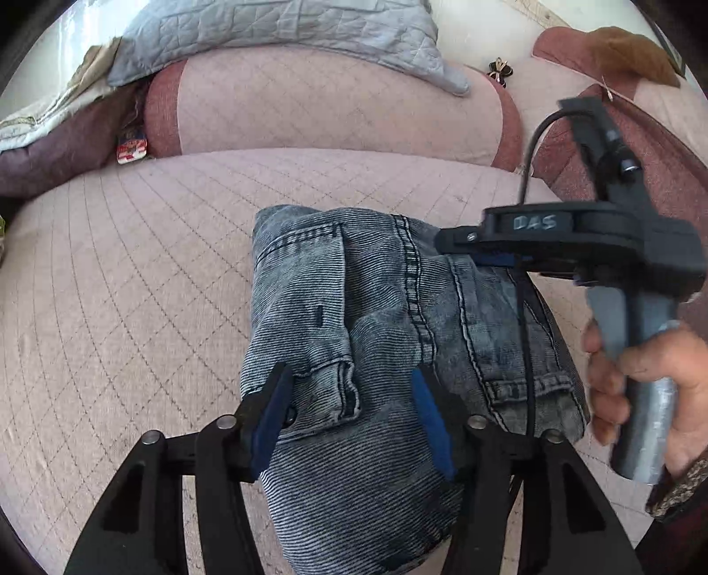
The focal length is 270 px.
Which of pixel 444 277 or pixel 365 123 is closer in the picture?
pixel 444 277

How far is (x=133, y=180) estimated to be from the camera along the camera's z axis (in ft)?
0.910

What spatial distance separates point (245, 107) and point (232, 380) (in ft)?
1.374

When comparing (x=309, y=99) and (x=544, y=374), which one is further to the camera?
(x=309, y=99)

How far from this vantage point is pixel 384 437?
0.297ft

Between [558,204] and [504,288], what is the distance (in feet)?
0.282

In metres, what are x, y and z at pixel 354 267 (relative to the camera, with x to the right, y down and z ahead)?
(0.001, -0.015, 0.141)

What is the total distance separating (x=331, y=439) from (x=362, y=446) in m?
0.012

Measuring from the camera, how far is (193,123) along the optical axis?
32.9 centimetres

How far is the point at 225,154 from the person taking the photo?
13.62 inches

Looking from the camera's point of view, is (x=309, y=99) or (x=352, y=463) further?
(x=309, y=99)

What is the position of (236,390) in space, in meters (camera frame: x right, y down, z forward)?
(-0.070, 0.056, 0.146)

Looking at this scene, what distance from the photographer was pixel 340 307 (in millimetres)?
123

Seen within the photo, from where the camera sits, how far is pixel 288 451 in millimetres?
87

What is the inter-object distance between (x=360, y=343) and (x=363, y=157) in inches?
13.97

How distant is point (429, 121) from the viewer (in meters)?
0.405

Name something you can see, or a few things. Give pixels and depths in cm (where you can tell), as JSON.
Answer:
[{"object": "pink quilted sofa seat", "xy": [132, 288], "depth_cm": 17.2}, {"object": "dark cushion", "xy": [58, 150]}, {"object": "sofa backrest", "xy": [332, 102], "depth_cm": 36.2}, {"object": "grey quilted blanket", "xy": [288, 31]}]

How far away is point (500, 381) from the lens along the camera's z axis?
118 mm
